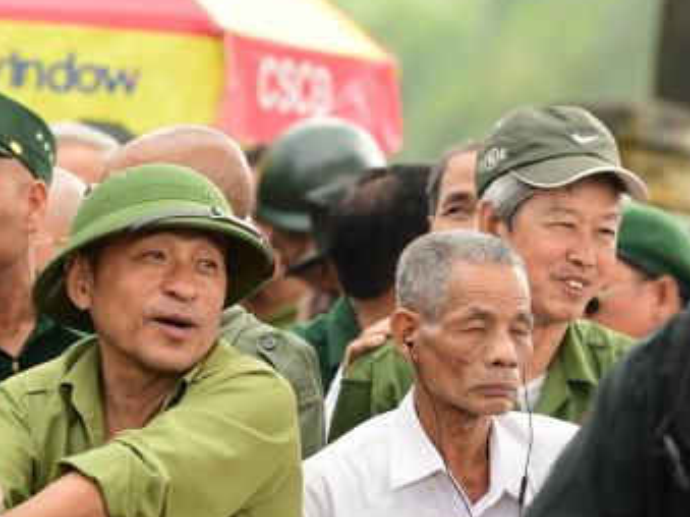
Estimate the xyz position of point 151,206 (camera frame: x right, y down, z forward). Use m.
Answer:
(-0.38, -0.10, 10.68)

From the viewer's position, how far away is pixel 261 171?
17839 millimetres

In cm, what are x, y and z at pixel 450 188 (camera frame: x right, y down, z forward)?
(28, -18, 1421)

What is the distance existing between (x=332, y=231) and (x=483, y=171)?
110 cm

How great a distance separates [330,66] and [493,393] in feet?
18.9

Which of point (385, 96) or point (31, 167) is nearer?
point (31, 167)

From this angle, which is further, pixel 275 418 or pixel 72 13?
pixel 72 13

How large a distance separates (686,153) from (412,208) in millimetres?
11732

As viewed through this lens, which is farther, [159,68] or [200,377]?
[159,68]

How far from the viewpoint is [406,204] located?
47.8 ft

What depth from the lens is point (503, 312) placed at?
11563mm

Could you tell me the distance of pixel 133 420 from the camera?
35.1ft

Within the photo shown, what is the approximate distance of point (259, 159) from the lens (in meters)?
19.1

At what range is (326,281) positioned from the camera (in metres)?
16.5

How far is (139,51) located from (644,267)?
1.58 m

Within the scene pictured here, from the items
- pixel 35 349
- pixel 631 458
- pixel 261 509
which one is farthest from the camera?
pixel 35 349

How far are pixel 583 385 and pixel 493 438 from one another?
1.09 metres

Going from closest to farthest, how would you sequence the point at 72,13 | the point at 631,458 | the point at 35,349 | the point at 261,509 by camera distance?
1. the point at 631,458
2. the point at 261,509
3. the point at 35,349
4. the point at 72,13

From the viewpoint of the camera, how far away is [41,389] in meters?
10.7

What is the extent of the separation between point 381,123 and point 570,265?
5252 millimetres

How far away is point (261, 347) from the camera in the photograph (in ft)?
40.1

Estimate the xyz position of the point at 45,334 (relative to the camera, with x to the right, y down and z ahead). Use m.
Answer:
(-0.69, 0.18, 12.59)

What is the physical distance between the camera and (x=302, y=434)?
1237 centimetres
